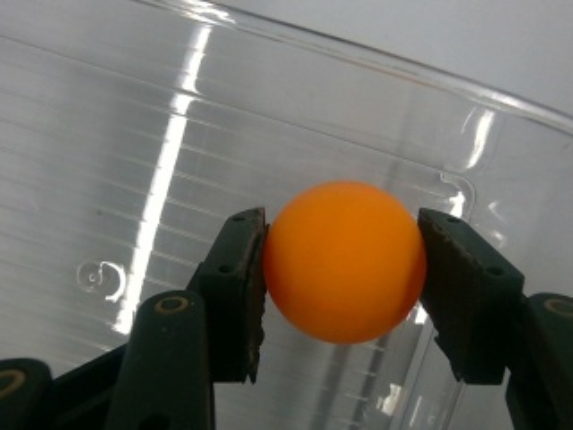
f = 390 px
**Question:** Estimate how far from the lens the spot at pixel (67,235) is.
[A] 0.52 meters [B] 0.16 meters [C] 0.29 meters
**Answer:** B

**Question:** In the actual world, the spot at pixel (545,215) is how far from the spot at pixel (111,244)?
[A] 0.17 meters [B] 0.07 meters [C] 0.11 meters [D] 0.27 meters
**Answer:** A

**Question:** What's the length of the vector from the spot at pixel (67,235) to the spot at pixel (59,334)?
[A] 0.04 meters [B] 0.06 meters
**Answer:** A

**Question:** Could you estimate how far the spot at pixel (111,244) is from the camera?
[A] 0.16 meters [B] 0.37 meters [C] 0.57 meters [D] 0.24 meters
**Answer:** A

